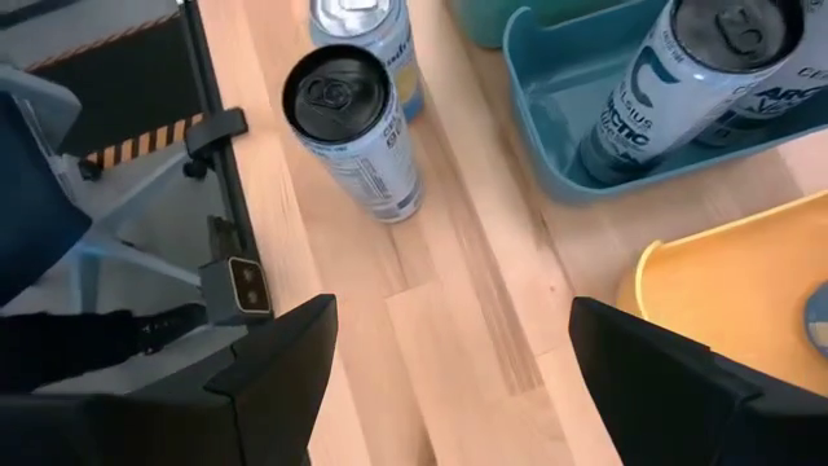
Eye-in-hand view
Viewing the camera frame through a mirror by mistake, on which side of the gripper would the silver soda can near (x=340, y=102) seem to be, left or right?
=> Right.
Does the silver-and-blue soda can near (x=797, y=82) sit sideways between the silver soda can near (x=340, y=102) and the image's right edge?
=> Yes.
